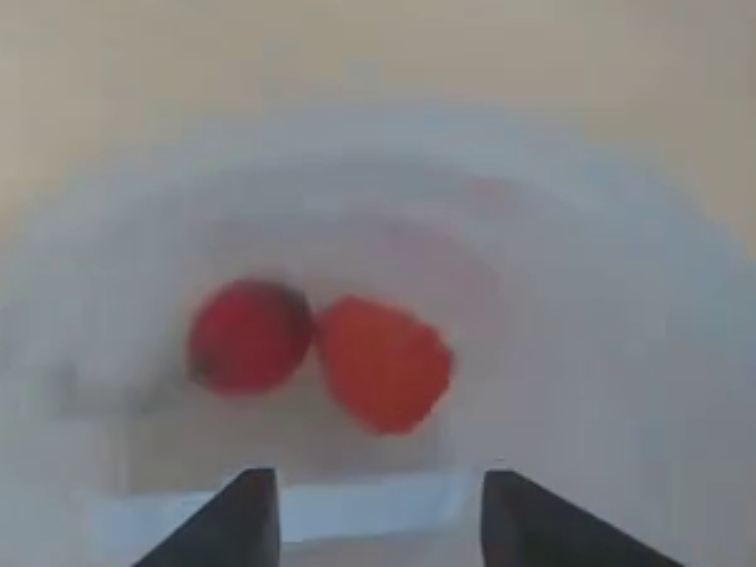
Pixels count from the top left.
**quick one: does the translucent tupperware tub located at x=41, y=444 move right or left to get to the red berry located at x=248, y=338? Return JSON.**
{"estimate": "right"}

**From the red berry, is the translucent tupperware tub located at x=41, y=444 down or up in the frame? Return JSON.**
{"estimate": "down"}

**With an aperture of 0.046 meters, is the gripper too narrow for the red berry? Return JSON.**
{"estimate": false}

